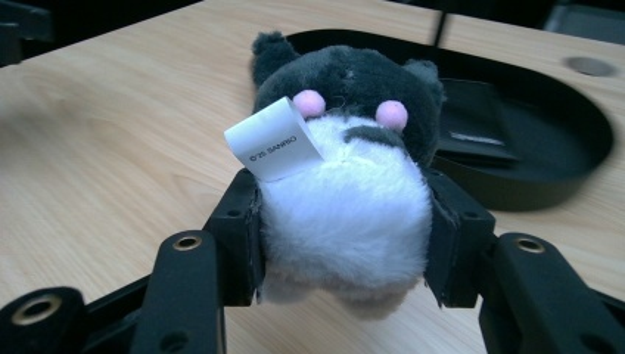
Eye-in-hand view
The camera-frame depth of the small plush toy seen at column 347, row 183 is seventy-five millimetres.
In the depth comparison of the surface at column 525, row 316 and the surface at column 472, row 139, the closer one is the surface at column 525, row 316.
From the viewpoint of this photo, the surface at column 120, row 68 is three hundred sixty-seven millimetres away.
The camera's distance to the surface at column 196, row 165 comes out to two hundred forty-three millimetres.
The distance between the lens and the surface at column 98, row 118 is two hundred ninety-three millimetres.
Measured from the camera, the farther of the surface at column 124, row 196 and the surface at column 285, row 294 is the surface at column 124, row 196.
